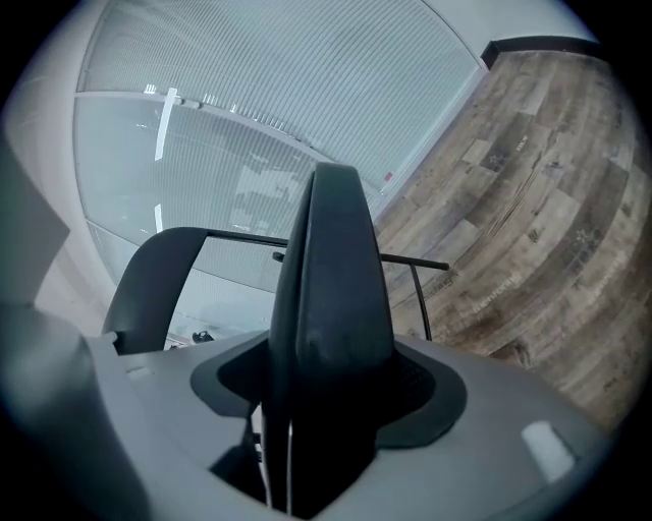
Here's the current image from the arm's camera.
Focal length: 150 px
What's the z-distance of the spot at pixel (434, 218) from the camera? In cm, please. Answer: 57.7 centimetres from the camera.
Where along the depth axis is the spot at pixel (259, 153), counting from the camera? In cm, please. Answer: Its depth is about 66.4 centimetres.
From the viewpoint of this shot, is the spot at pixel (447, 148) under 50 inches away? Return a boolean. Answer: true
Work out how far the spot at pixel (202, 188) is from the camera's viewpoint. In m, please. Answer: It's about 0.724 metres away.
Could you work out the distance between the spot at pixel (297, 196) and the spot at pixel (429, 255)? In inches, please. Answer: 29.0 inches
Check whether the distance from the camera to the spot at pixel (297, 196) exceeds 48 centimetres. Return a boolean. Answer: true
